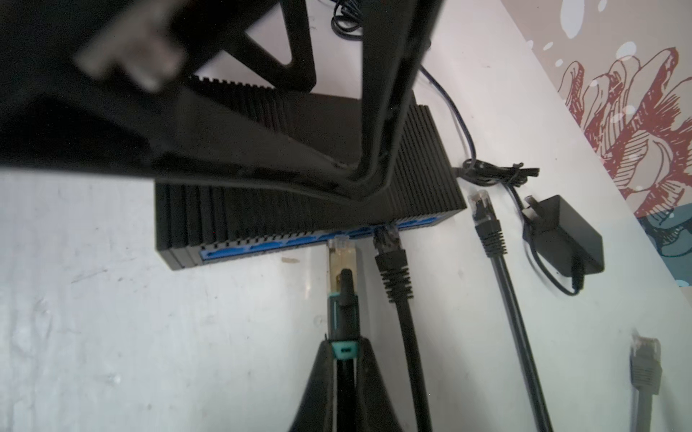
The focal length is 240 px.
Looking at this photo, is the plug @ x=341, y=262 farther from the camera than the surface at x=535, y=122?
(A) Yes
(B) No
B

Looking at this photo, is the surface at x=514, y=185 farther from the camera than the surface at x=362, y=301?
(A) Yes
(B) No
A

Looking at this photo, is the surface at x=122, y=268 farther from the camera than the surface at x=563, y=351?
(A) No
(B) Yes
A

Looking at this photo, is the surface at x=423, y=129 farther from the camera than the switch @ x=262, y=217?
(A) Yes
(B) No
A

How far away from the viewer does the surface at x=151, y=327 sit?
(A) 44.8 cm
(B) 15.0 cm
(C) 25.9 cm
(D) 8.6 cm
D

